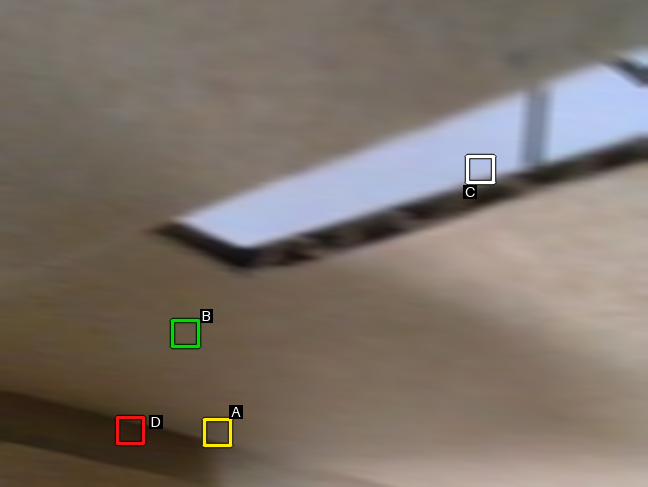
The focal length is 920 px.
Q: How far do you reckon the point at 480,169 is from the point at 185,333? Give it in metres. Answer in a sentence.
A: The distance from the point at 480,169 to the point at 185,333 is 0.092 meters.
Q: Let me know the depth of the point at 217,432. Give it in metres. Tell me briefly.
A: The depth of the point at 217,432 is 0.102 meters.
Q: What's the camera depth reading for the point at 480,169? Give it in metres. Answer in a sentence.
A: Along the camera's viewing axis, the point at 480,169 is 0.150 meters out.
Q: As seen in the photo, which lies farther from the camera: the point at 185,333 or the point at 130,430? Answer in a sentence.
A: Between the point at 185,333 and the point at 130,430, the one lying at greater depth is the point at 130,430.
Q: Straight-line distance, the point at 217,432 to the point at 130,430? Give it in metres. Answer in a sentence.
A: Measured in 3D, the distance from the point at 217,432 to the point at 130,430 is 0.010 meters.
